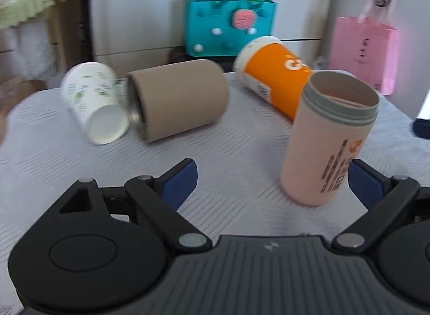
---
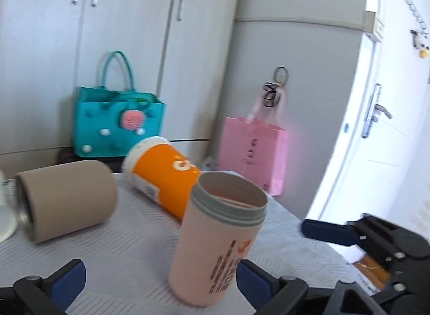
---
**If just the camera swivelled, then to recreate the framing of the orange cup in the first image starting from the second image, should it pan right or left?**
left

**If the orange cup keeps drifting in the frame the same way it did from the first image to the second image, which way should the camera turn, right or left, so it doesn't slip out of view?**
left

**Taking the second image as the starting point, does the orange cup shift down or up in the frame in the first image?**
up

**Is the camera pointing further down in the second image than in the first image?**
no

